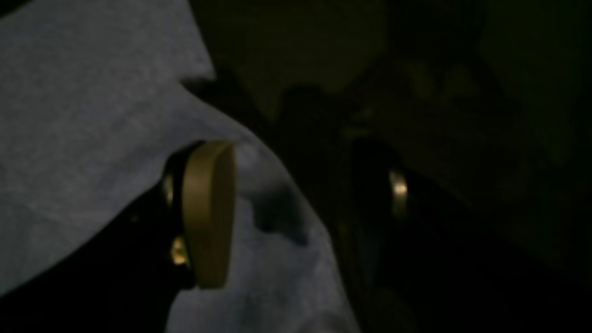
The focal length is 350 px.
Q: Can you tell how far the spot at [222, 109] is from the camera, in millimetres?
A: Approximately 174 millimetres.
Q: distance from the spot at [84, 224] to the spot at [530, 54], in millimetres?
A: Approximately 237 millimetres.
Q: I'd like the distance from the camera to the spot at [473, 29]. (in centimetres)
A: Approximately 16.1 centimetres.
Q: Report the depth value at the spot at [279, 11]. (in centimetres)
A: Approximately 16.9 centimetres.
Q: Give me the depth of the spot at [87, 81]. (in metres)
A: Approximately 0.182 metres.
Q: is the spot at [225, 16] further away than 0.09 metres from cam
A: Yes.
